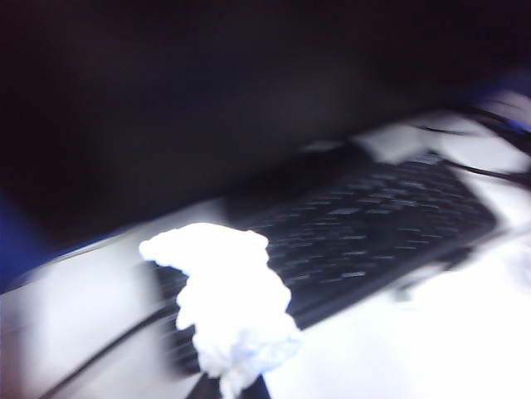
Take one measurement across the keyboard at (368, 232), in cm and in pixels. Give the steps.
True span ≈ 15.7 cm
Edge pixels: (340, 177), (393, 280)
Apparent span = √((393 - 340)² + (280 - 177)²) = 116 px
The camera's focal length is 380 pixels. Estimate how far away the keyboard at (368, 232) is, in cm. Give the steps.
Distance = focal length × true span / apparent span = 380 × 15.7 / 116 = 51.4 cm
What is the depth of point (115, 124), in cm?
31.8
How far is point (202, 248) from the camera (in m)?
0.12
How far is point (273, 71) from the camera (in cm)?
35.1
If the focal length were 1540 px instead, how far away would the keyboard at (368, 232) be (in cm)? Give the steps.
Distance = focal length × true span / apparent span = 1540 × 15.7 / 116 = 208.4 cm
